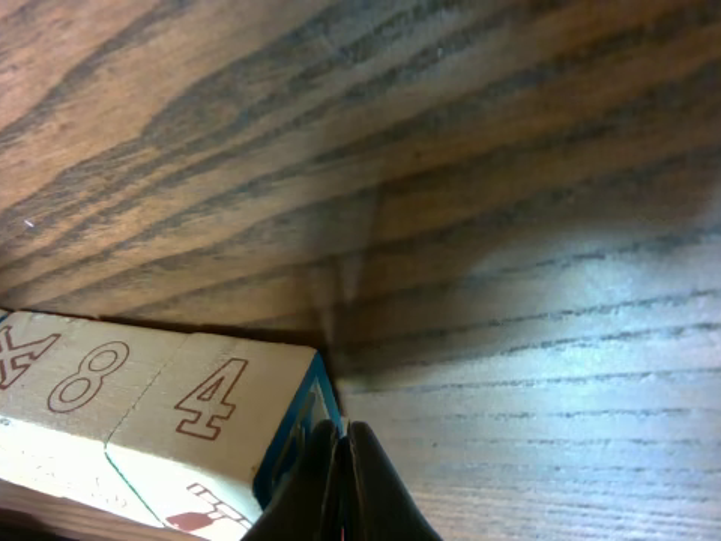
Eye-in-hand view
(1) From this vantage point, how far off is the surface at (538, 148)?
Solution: About 64 mm.
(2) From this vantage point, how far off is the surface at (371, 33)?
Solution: About 60 mm.
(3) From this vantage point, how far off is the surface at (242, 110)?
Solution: About 72 mm.
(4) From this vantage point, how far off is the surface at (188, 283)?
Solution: About 99 mm.
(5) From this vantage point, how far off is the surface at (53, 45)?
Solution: About 74 mm.
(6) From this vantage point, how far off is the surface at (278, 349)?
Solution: About 100 mm.
